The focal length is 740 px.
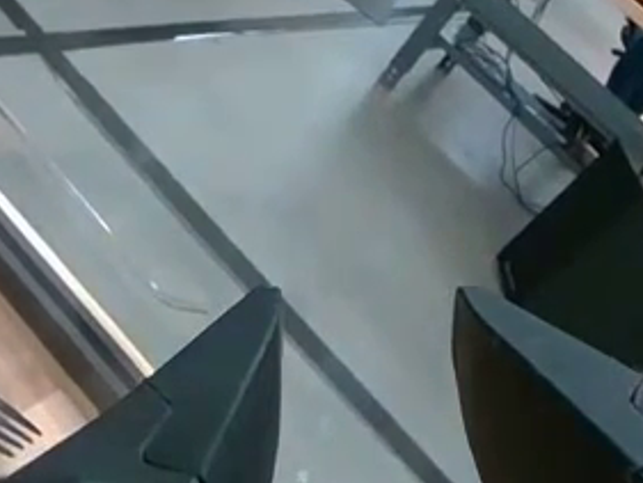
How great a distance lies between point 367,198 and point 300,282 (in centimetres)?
51.9

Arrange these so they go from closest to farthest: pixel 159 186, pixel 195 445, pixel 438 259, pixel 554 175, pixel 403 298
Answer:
pixel 195 445
pixel 159 186
pixel 403 298
pixel 438 259
pixel 554 175

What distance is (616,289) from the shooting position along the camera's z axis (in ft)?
7.361

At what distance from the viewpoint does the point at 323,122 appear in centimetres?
246.5

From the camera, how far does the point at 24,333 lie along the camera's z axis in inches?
14.45

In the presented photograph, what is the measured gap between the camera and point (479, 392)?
9.4 centimetres

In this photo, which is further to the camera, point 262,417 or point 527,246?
point 527,246

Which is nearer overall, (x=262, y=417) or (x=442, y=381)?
(x=262, y=417)

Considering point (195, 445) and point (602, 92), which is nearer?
point (195, 445)

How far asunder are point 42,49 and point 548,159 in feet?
6.791

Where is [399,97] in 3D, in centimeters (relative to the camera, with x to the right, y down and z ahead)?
(30.6, -57.1, 290.6)

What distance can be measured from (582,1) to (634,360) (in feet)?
6.668

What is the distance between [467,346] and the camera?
9.7 cm

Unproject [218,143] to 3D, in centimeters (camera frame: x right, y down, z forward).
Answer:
(-28.9, -27.9, 207.5)

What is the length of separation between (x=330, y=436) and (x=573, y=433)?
159.9cm

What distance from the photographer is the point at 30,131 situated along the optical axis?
169.3cm

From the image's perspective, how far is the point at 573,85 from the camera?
8.246 feet

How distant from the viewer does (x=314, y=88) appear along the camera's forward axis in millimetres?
2589

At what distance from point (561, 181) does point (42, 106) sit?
81.64 inches

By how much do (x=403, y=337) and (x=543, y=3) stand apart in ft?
5.563

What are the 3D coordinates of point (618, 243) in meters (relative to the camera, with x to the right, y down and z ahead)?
(0.845, 0.004, 2.120)

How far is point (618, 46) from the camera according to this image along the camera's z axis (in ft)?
11.477

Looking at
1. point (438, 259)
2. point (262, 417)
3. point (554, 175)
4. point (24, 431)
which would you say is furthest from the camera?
point (554, 175)
